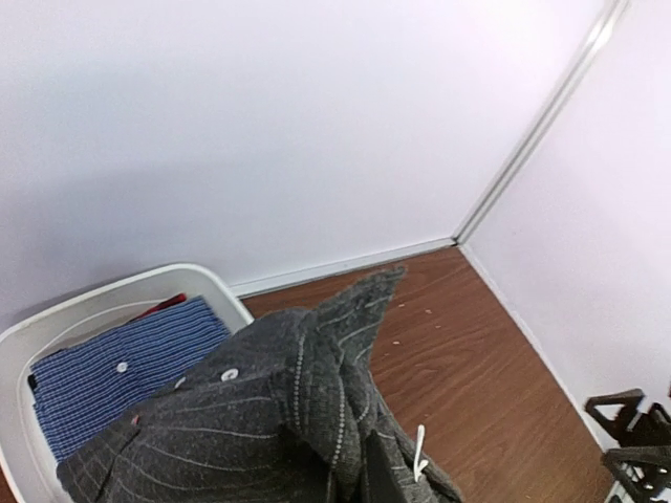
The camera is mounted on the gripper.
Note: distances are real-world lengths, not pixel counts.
Query: Checking: how far is the point at (370,218) from the point at (47,159)? Answer in a sentence.
Result: The distance from the point at (370,218) to the point at (47,159) is 19.8 inches.
Query: Which of the point at (370,218) and the point at (388,53) is the camera farther from? Answer in a sentence.
Result: Of the two, the point at (370,218) and the point at (388,53), the farther is the point at (370,218).
Query: What distance is the point at (265,88) from the camera at? Answer in a sentence.
Result: From where the picture was taken, the point at (265,88) is about 12.9 inches away.
Query: Measured from the camera, is the point at (120,162) farther than the point at (47,159)? Write 1 for yes and 0 for no.
Result: 1
